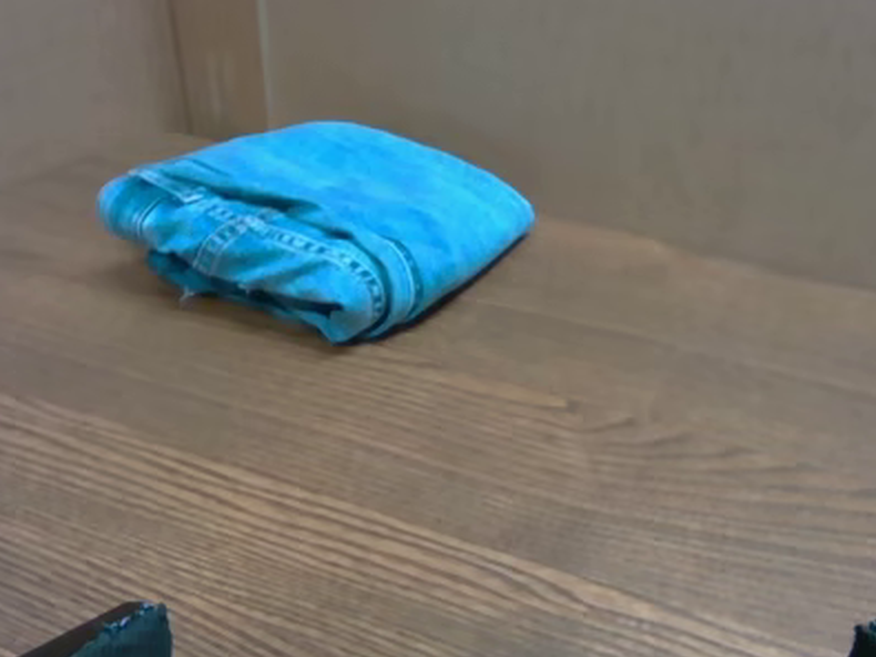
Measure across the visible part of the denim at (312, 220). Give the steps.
True size: about 21.2 cm
Edge pixels: (146, 165), (473, 274)
Apparent size = sqrt((473 - 146)^2 + (274 - 165)^2) = 345 px
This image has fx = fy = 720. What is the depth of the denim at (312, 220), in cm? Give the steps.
Distance from the camera = focal length * true size / apparent size = 720 * 21.2 / 345 = 44.2 cm
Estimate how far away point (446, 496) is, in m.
0.34
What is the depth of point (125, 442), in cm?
34.6
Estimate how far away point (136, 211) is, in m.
0.42
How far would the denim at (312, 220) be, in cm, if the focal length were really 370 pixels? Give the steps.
Distance from the camera = focal length * true size / apparent size = 370 * 21.2 / 345 = 22.7 cm
